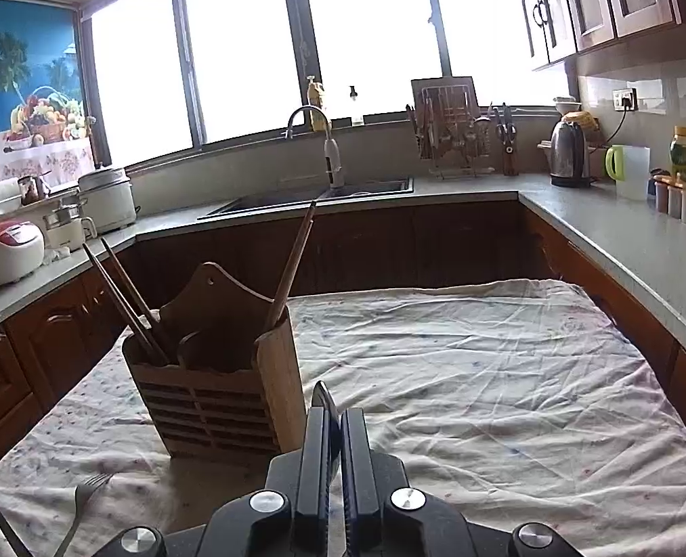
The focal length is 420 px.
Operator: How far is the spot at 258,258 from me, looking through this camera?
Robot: approx. 147 centimeters
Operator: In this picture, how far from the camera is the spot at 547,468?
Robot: approx. 30 centimeters
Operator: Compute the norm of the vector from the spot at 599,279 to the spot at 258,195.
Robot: approx. 154 centimeters
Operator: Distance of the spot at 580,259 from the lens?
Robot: approx. 77 centimeters
